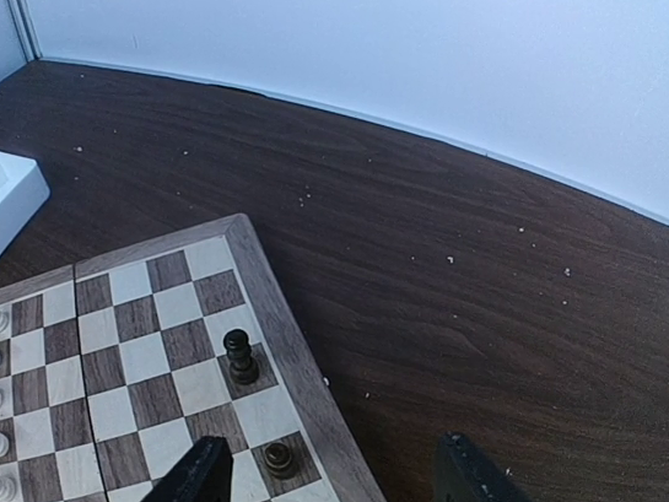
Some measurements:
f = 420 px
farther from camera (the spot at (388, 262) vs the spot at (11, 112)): the spot at (11, 112)
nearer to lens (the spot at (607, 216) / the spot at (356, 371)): the spot at (356, 371)
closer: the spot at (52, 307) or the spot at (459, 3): the spot at (52, 307)
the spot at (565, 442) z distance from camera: 238 millimeters
